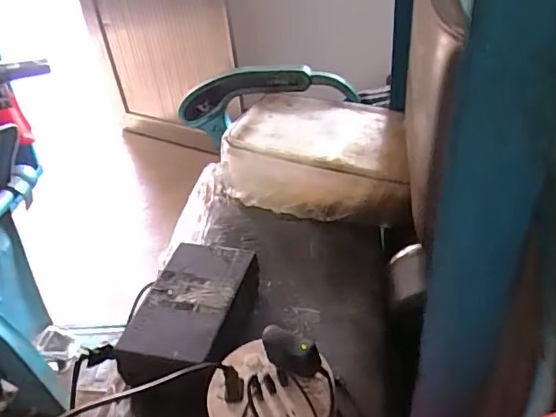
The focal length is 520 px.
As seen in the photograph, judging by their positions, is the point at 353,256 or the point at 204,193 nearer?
the point at 353,256

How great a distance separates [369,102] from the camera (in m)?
0.945

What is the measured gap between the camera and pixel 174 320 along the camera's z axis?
60.1 centimetres

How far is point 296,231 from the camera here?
827 millimetres

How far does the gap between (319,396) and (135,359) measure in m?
0.219

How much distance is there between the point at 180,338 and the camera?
1.898ft

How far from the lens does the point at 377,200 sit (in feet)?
2.541

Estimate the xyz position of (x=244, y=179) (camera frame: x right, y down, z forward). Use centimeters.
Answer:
(-5.5, -4.7, 84.7)

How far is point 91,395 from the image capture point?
1093mm

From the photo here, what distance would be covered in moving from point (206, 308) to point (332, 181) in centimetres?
28.3

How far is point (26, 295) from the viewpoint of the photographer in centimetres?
118.2

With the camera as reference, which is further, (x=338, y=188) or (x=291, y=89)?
(x=291, y=89)

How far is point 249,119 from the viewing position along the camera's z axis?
854 mm

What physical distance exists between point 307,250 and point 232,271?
0.196 metres

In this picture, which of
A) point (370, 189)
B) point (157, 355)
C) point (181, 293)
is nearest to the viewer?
point (157, 355)

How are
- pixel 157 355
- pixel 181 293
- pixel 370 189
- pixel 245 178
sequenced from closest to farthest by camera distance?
pixel 157 355 → pixel 181 293 → pixel 370 189 → pixel 245 178

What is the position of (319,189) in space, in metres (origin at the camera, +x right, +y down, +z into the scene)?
(0.062, -0.029, 0.781)

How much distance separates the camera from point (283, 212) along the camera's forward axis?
0.820 m

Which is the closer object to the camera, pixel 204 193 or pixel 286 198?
pixel 286 198

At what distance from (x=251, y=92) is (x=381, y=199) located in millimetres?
344

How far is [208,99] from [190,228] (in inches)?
10.69

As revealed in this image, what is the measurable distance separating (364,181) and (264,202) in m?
0.168

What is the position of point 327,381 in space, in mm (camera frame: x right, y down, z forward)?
(49, 171, 505)
